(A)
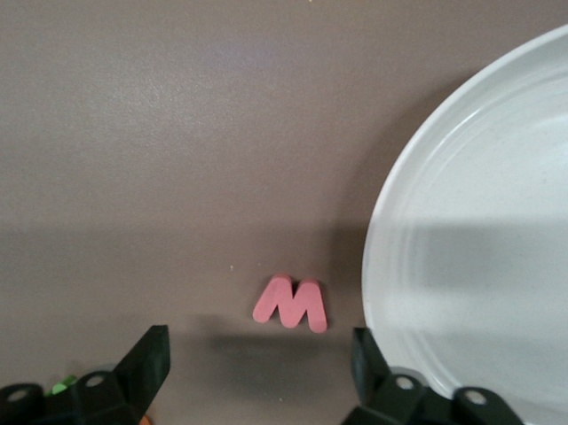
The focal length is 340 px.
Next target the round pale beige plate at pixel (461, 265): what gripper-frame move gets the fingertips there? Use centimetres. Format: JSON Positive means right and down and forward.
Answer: {"right_cm": 9.1, "down_cm": -3.7, "forward_cm": -0.5}
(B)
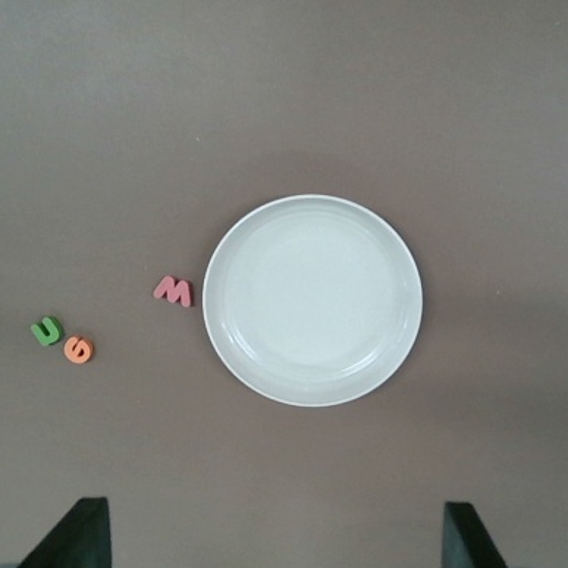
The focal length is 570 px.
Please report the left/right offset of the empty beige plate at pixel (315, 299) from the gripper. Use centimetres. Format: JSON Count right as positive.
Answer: {"right_cm": 1.0}
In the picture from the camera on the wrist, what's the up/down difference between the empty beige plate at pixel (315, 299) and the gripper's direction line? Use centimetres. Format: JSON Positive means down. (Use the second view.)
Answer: {"down_cm": -2.4}
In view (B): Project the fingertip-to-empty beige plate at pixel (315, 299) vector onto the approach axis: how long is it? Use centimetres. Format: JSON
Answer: {"value_cm": 37.4}
